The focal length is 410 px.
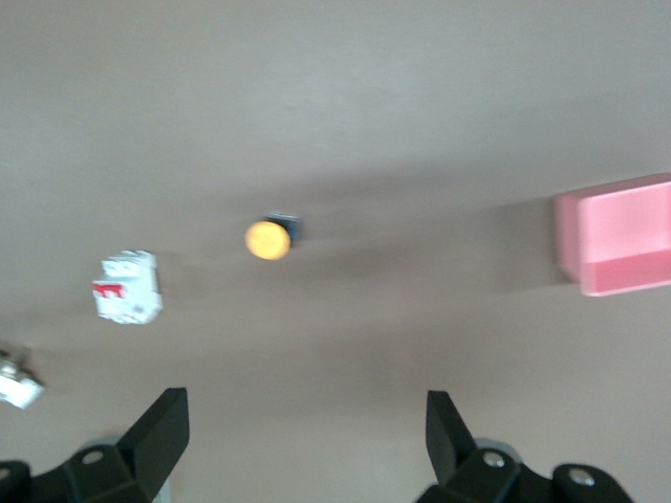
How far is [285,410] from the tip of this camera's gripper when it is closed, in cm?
43.0

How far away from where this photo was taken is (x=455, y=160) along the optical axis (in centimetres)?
46.2

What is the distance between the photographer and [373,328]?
0.521 meters

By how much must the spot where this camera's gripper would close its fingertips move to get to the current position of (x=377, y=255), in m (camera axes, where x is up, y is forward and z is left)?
(0.057, 0.331, -0.059)

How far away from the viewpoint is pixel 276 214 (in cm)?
48.4

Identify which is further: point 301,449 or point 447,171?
point 301,449

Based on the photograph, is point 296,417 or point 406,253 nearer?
point 406,253

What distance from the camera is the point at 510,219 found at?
47.9 centimetres

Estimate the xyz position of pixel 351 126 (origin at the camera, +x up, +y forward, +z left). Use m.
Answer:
(0.142, 0.454, -0.015)

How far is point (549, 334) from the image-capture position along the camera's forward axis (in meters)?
0.518

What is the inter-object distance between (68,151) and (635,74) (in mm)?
640

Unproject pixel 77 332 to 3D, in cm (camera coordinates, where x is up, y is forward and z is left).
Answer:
(-10.6, 53.5, 34.8)

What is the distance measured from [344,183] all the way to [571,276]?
11.88 inches

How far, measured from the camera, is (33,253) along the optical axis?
1.659 feet

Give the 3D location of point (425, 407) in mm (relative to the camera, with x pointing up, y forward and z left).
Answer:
(-210, 552, -119)

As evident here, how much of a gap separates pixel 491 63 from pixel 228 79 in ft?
0.938

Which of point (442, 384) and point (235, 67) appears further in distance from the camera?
point (442, 384)

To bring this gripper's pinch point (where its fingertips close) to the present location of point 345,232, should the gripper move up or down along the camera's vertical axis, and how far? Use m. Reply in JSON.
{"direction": "up", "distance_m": 0.085}

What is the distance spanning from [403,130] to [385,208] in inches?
3.53

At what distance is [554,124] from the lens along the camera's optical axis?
44.8cm

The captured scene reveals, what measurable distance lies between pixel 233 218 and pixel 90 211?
175 mm

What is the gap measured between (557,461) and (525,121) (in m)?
0.472

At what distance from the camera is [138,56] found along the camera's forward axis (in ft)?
1.442

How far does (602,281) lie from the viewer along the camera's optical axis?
446 mm

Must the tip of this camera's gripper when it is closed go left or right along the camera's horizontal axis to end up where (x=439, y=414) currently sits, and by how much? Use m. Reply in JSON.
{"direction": "right", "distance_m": 0.043}
